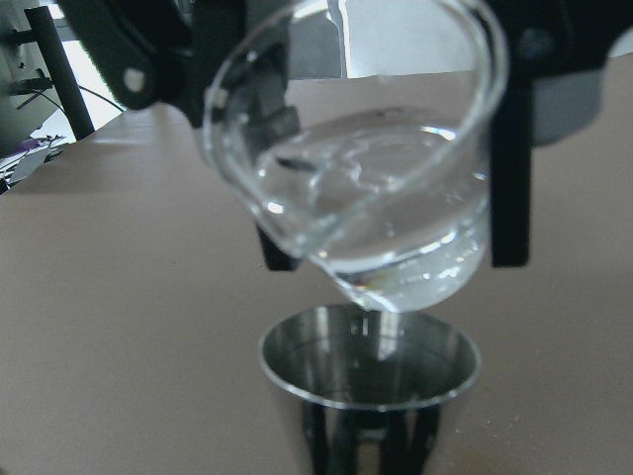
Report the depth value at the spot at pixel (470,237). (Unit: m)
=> Approx. 0.18 m
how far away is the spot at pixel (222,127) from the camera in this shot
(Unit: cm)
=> Approx. 12 cm
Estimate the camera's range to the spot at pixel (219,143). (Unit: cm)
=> Approx. 12 cm
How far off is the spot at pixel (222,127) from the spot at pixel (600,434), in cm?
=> Approx. 29 cm
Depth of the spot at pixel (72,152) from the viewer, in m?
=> Approx. 0.84 m
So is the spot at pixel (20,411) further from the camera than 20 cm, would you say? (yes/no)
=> Yes
